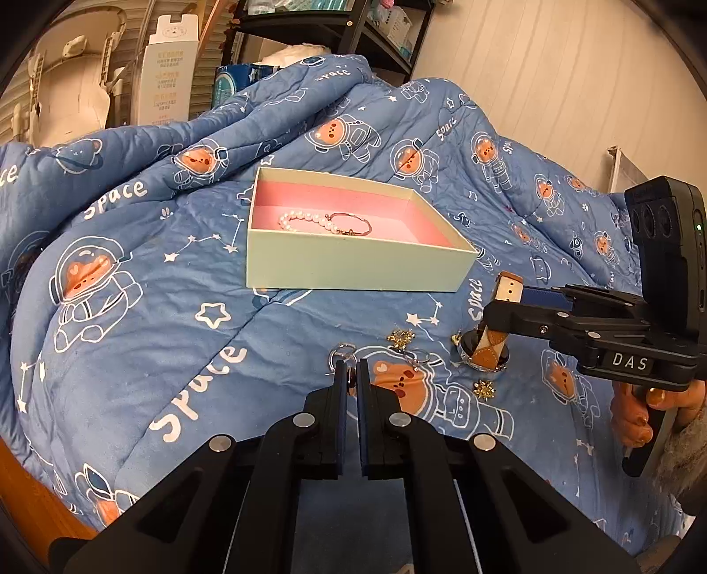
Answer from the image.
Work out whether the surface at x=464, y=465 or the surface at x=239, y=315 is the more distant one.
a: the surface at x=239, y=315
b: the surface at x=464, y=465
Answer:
a
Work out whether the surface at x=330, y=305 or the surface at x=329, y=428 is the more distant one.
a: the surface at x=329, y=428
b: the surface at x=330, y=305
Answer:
b
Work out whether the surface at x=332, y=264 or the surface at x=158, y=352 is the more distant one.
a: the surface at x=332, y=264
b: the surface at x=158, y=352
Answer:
a
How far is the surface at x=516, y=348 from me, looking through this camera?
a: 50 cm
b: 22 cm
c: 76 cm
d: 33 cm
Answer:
b
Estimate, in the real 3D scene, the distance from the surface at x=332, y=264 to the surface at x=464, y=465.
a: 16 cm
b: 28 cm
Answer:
a
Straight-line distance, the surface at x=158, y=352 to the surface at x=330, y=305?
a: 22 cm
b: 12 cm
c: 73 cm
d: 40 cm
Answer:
b
